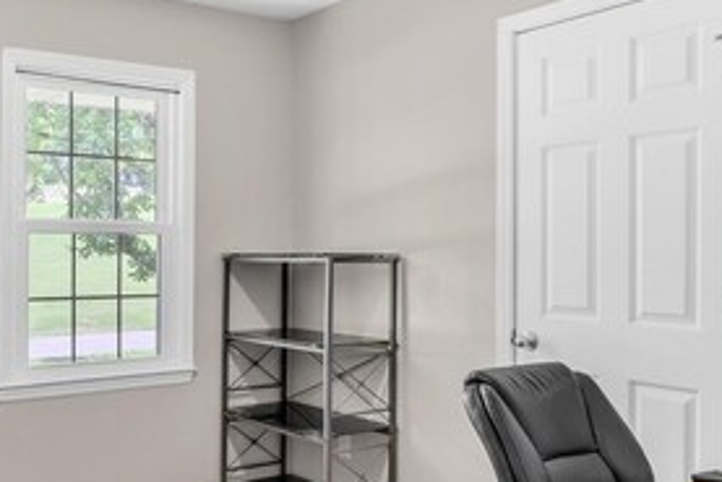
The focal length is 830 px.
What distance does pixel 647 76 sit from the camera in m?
2.91

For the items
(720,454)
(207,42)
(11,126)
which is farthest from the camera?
(207,42)

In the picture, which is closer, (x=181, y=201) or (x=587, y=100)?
(x=587, y=100)

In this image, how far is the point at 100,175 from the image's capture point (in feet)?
12.1

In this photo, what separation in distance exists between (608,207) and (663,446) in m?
0.80

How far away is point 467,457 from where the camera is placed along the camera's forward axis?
344 cm

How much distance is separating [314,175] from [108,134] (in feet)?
3.44

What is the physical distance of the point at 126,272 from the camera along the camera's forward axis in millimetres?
3765

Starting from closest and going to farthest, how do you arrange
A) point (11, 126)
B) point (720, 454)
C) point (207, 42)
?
point (720, 454)
point (11, 126)
point (207, 42)

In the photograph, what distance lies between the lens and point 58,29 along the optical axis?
137 inches

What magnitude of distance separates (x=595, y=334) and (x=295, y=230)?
1.73 m

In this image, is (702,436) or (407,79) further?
(407,79)

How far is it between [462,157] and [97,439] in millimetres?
1997

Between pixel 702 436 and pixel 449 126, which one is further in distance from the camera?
pixel 449 126

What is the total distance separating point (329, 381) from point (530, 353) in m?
0.82

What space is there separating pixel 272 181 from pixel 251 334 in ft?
2.60

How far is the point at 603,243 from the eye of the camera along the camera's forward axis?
3.02 m

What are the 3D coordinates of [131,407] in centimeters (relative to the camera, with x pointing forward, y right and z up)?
(371, -106, -77)

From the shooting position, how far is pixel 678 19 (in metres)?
2.83

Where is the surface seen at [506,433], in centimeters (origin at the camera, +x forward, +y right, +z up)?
(216, 35, -48)

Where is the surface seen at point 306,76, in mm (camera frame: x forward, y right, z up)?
(4237, -294, 834)

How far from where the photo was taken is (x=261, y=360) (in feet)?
13.8

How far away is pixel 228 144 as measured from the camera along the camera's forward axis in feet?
13.3
